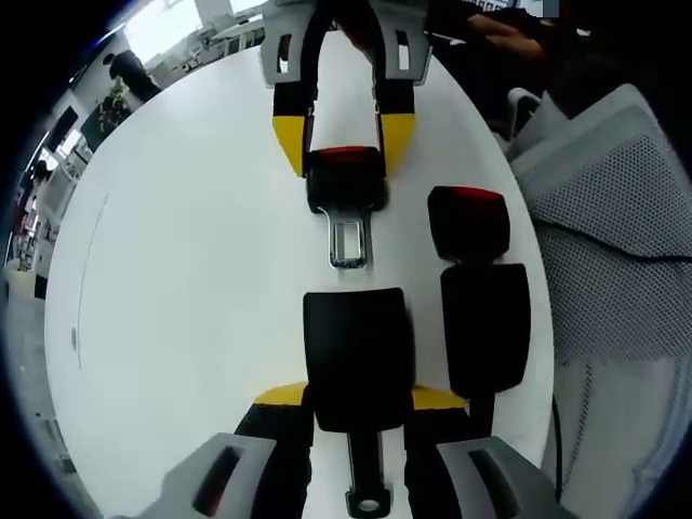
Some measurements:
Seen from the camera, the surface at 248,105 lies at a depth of 20cm.
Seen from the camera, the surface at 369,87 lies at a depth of 20cm.
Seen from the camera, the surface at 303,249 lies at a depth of 15cm.
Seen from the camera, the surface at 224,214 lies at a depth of 15cm.
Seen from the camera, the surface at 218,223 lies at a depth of 15cm.
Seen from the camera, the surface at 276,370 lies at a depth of 13cm.
